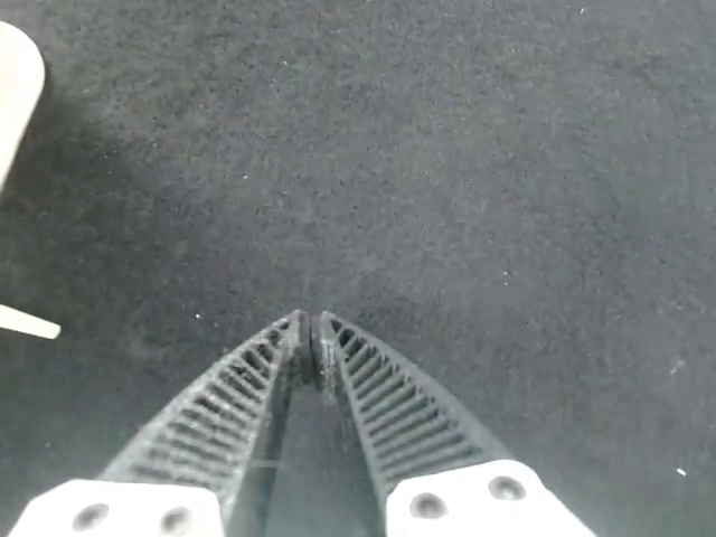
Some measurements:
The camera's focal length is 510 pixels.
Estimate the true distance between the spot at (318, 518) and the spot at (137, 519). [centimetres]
The distance is about 7.5 centimetres.
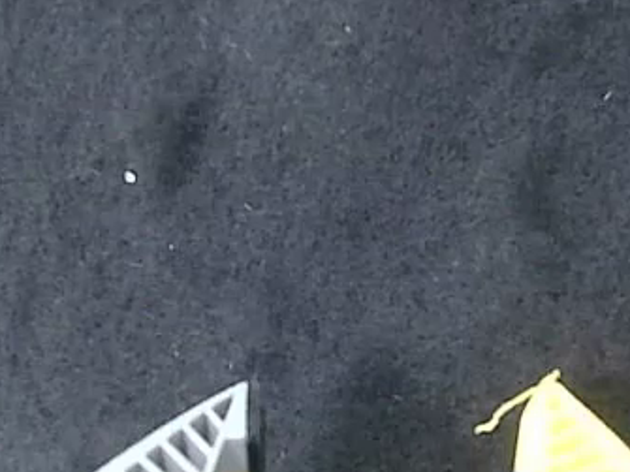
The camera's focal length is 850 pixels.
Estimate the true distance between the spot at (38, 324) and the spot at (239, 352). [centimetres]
The distance is about 3.9 centimetres.
